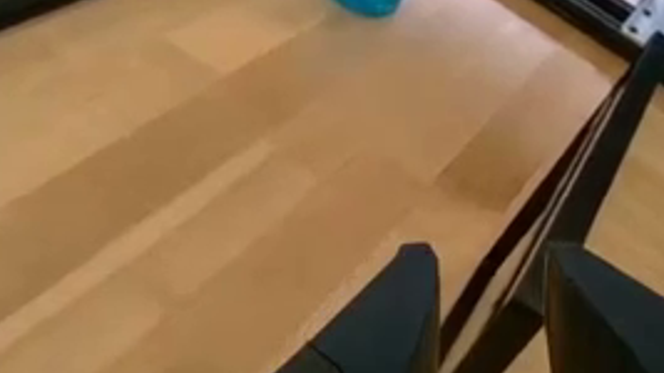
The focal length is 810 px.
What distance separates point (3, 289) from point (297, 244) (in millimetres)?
143

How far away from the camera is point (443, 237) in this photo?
1.559ft

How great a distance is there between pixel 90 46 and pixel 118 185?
0.11 m

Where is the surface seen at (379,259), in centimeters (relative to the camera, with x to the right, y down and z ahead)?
(2.7, 4.0, 44.6)

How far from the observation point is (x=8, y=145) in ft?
1.37

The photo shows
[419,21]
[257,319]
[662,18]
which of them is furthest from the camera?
[662,18]

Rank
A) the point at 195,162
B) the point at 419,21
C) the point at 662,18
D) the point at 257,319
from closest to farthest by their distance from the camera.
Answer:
1. the point at 257,319
2. the point at 195,162
3. the point at 419,21
4. the point at 662,18

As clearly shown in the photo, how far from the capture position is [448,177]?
0.52 metres

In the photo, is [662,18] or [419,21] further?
[662,18]

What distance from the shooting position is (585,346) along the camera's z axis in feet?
0.28

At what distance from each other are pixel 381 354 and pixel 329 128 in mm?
439

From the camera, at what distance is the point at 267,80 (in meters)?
0.52

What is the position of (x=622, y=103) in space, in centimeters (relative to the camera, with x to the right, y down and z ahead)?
(11.2, -3.2, 30.0)

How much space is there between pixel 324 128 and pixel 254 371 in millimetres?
181

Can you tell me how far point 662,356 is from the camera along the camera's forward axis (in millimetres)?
71

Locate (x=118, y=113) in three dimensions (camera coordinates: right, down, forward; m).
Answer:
(-0.117, -0.041, 0.456)

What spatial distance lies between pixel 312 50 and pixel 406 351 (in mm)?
498

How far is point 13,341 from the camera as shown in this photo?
349 mm

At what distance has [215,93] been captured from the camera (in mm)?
494

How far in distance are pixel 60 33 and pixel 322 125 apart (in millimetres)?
163

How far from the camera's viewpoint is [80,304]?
0.37 meters

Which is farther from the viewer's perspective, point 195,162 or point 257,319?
point 195,162
